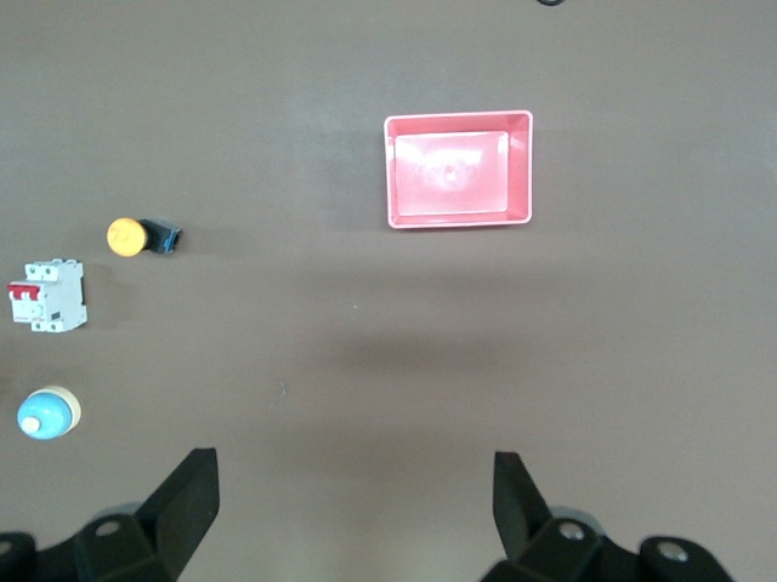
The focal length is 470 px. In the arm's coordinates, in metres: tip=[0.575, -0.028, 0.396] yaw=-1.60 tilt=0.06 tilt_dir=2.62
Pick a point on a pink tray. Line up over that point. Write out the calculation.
Pink tray: at (457, 166)
Where the gripper would land: (388, 286)
Error right in the picture ≈ 0.078 m
Error up in the picture ≈ 0.137 m
Picture right, in the arm's axes = (cos(yaw), sin(yaw)) = (cos(-1.60), sin(-1.60)) = (-0.029, -1.000)
Picture up, in the arm's axes = (-sin(yaw), cos(yaw)) = (1.000, -0.029)
Move = error right * picture right + error up * picture up = 0.078 * (-0.029, -1.000) + 0.137 * (1.000, -0.029) = (0.135, -0.082) m
Target = tip + move = (0.575, -0.028) + (0.135, -0.082) = (0.710, -0.110) m
Distance to move = sqrt(0.135^2 + (-0.082)^2) = 0.158 m
Lined up to begin with (within 0.02 m)? 0.158 >= 0.02, so no
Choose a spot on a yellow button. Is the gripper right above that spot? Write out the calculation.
Yellow button: at (128, 237)
Where the gripper would land: (388, 286)
Error right in the picture ≈ -0.263 m
Error up in the picture ≈ 0.065 m
Picture right, in the arm's axes = (cos(yaw), sin(yaw)) = (cos(-1.60), sin(-1.60)) = (-0.029, -1.000)
Picture up, in the arm's axes = (-sin(yaw), cos(yaw)) = (1.000, -0.029)
Move = error right * picture right + error up * picture up = -0.263 * (-0.029, -1.000) + 0.065 * (1.000, -0.029) = (0.073, 0.261) m
Target = tip + move = (0.575, -0.028) + (0.073, 0.261) = (0.648, 0.233) m
Distance to move = sqrt(0.073^2 + 0.261^2) = 0.271 m
Lined up (within 0.02 m)? 0.271 >= 0.02, so no
